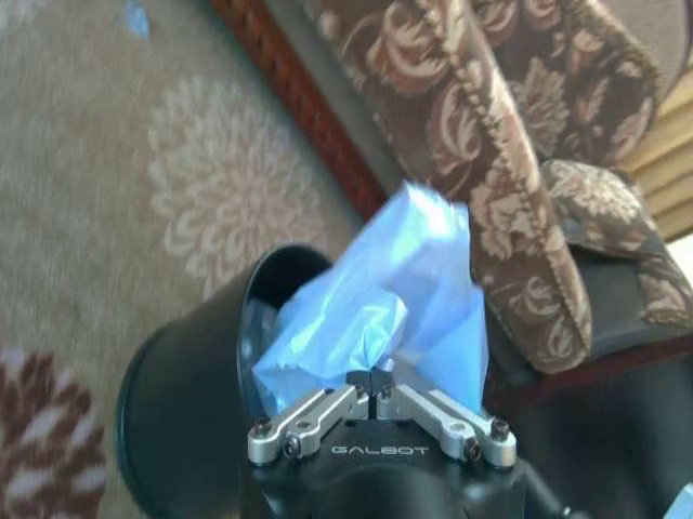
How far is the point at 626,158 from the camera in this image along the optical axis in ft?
4.601

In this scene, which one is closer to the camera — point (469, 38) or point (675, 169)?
point (469, 38)

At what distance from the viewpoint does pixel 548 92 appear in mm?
1217

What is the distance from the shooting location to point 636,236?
109.6 cm

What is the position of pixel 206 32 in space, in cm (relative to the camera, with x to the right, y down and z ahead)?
(-31.7, -37.5, 76.3)

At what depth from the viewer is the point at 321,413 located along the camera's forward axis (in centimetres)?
14.5

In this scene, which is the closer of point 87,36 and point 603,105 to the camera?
point 87,36

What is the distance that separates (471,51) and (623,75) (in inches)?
38.60

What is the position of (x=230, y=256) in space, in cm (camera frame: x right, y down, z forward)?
(-22.7, -0.8, 65.5)

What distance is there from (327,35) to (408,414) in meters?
0.590

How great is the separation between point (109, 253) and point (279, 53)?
0.432 metres

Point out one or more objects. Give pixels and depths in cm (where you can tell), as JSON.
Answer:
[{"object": "garbage bag", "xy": [379, 298]}, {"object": "trash bin", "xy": [179, 404], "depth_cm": 37.7}]

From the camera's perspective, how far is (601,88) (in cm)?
125.8

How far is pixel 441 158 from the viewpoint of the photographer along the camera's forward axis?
2.360 feet

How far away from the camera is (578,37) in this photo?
117.8cm

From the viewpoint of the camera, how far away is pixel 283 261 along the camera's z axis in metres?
0.432

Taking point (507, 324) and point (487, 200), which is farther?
point (507, 324)

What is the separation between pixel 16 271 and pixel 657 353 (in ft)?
2.955
